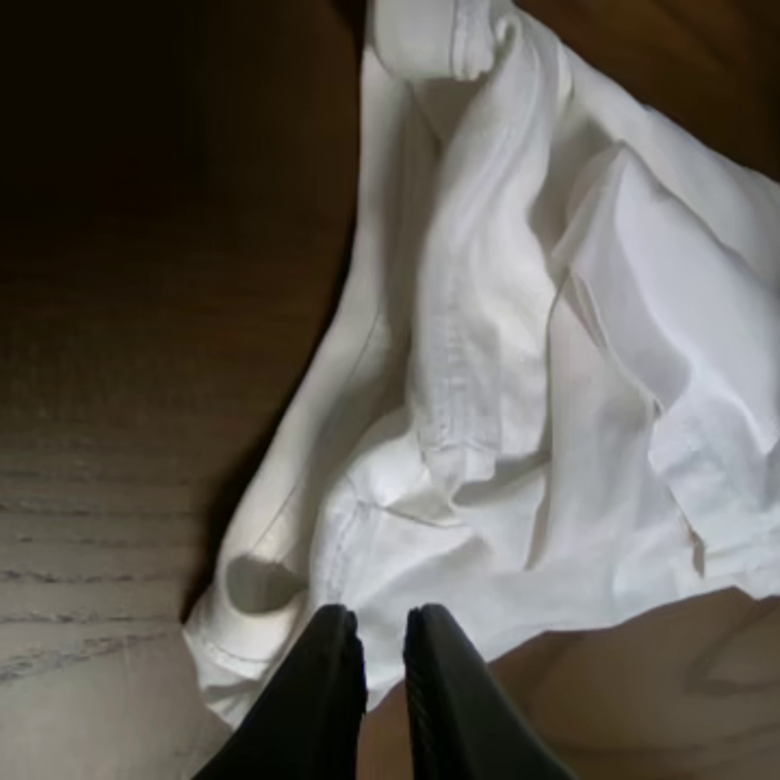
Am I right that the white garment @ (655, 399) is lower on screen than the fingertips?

No.

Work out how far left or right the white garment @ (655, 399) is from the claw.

3.1 in right.

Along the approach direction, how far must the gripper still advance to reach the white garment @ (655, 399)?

4.4 in.

